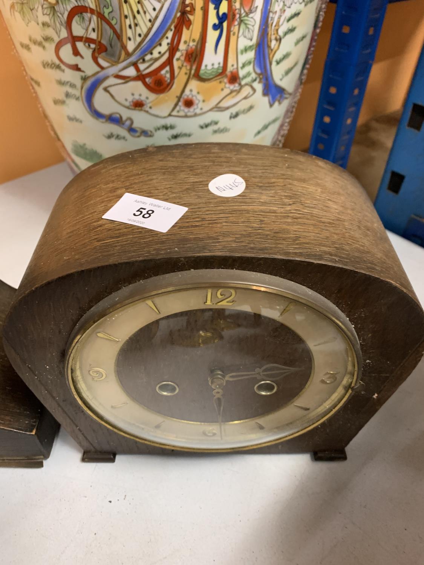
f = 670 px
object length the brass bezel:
151 mm
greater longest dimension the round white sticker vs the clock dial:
the clock dial
